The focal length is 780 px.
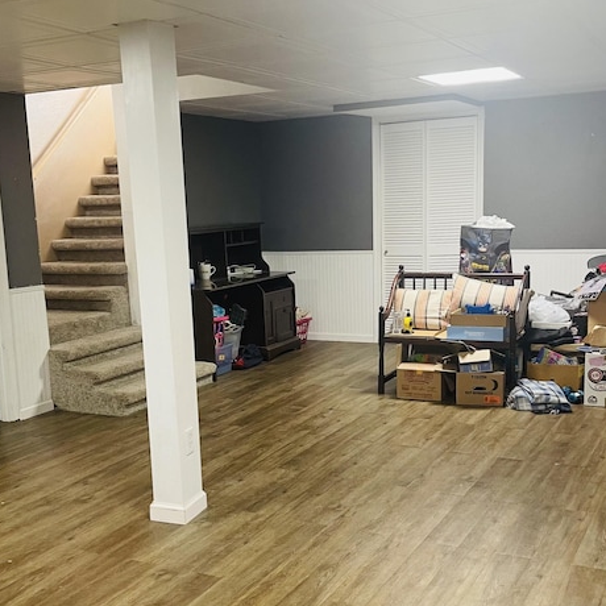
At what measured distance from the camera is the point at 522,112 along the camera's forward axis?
293 inches

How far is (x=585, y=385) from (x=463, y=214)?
9.14ft

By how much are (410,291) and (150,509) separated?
123 inches

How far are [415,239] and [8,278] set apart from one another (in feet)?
13.7

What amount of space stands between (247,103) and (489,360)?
312 cm

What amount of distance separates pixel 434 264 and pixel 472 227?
142 centimetres

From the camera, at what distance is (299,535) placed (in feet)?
11.7

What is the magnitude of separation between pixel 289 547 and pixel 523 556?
1.01 meters

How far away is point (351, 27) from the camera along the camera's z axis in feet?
12.2

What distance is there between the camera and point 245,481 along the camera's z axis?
428 cm

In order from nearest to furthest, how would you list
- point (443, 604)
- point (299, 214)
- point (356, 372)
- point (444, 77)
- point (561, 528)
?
point (443, 604) → point (561, 528) → point (444, 77) → point (356, 372) → point (299, 214)

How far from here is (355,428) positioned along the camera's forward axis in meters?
5.21

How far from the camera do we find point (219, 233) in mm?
7621

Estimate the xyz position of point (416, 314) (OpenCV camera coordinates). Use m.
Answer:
(0.88, 0.09, 6.06)

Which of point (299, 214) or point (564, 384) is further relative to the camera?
point (299, 214)

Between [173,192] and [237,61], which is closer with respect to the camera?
[173,192]

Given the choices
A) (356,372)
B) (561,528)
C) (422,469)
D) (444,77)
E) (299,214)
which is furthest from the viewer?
(299,214)

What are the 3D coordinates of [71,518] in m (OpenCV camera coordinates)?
(-1.15, 1.08, 3.83)

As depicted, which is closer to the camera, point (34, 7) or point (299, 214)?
point (34, 7)

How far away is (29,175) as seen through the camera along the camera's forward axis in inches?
229

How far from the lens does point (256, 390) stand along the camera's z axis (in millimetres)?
6353

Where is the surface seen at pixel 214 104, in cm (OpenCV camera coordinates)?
(-78, -173, 690)

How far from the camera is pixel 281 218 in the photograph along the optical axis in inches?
338
